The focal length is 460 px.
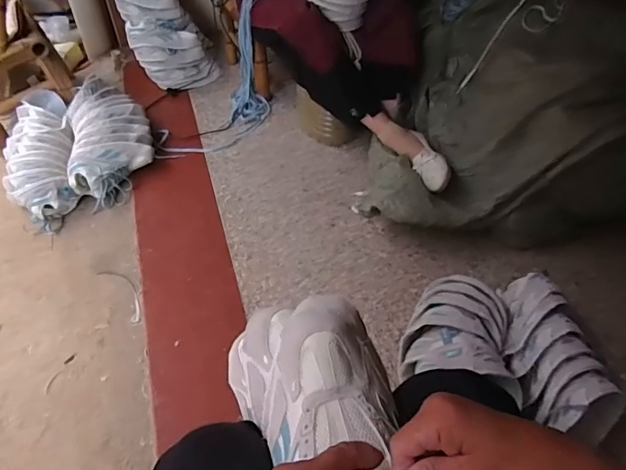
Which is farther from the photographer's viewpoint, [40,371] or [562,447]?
[40,371]

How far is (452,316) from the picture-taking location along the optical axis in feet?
2.780

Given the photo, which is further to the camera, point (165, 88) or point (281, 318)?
point (165, 88)

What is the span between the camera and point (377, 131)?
1.127m

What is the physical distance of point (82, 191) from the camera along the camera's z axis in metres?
1.184

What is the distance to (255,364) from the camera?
1.745ft

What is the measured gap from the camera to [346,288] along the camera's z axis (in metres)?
1.083

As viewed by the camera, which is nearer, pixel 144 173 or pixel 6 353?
pixel 6 353

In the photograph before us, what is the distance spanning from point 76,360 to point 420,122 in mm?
1014

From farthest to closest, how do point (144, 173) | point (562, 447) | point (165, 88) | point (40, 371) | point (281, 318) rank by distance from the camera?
point (165, 88)
point (144, 173)
point (40, 371)
point (281, 318)
point (562, 447)

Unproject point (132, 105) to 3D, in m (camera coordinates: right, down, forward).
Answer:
(-0.527, -0.378, 1.305)

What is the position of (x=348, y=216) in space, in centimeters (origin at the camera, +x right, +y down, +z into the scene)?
(8.9, -4.8, 118.7)

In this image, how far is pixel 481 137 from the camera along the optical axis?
115.4cm

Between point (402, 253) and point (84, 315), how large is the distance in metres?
0.758

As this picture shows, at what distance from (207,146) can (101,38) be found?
0.710 meters

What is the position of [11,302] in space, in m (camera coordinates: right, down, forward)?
(-0.726, 0.163, 1.084)

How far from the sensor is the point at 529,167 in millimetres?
1031

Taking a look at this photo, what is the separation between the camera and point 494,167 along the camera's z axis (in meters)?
1.063

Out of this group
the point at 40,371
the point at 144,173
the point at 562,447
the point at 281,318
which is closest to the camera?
the point at 562,447

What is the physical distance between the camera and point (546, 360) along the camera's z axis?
822 millimetres

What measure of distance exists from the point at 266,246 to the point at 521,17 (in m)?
0.866

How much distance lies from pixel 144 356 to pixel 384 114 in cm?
78.4

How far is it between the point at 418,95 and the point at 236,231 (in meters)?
0.605
